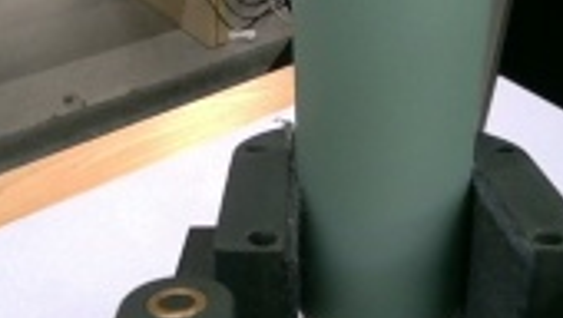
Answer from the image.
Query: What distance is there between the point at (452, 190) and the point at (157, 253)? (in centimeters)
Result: Looks like 39.0 cm.
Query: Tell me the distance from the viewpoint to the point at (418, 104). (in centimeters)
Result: It's 7.9 cm away.
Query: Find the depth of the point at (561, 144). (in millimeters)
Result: Its depth is about 569 mm.
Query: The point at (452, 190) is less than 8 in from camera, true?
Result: Yes.
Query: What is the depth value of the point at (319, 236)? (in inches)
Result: About 3.6 in from the camera.
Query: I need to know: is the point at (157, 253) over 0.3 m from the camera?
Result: Yes.
